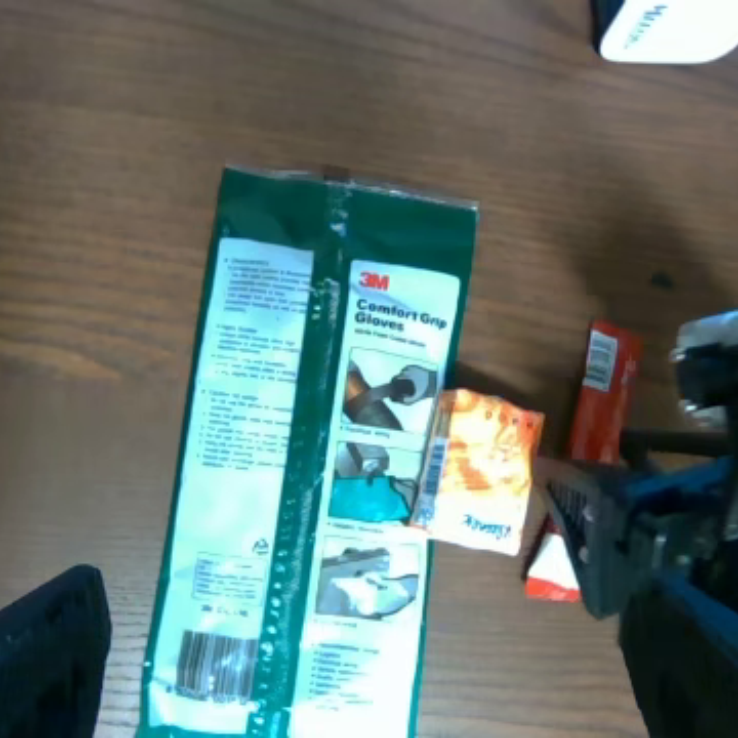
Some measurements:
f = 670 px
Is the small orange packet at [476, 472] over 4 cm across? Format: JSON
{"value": true}
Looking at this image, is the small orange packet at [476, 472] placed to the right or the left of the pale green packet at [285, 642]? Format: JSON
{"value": "right"}
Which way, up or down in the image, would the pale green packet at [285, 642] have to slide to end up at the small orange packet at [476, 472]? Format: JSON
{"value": "up"}
